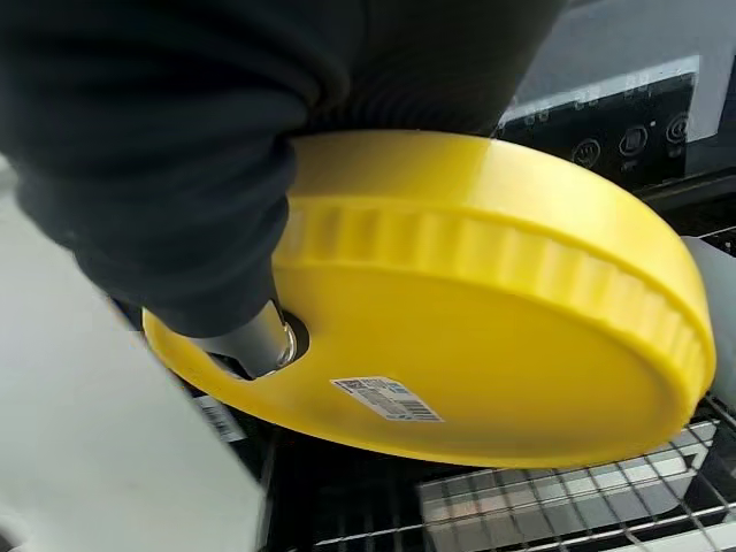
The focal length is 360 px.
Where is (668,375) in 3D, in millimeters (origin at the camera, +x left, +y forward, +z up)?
(-87, 99, -22)

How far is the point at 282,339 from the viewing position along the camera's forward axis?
3.95 inches

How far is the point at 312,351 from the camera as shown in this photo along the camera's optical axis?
0.500 ft

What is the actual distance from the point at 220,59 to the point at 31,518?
1.720 feet

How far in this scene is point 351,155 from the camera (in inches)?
3.15

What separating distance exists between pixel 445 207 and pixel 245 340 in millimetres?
54

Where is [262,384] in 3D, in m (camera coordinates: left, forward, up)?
(0.048, 0.191, -0.047)

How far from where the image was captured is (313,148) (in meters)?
0.082

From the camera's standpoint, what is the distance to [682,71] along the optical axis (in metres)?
0.170

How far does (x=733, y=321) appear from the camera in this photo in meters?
0.204

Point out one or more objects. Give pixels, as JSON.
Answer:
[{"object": "small printed sticker", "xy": [386, 400]}]

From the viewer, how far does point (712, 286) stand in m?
0.223

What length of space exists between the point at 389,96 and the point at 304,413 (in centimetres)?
18.2

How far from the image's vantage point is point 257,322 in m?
0.082

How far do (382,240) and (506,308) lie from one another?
0.045 meters

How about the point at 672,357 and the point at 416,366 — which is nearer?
the point at 672,357

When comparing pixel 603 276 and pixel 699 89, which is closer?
pixel 603 276

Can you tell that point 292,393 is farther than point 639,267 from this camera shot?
Yes
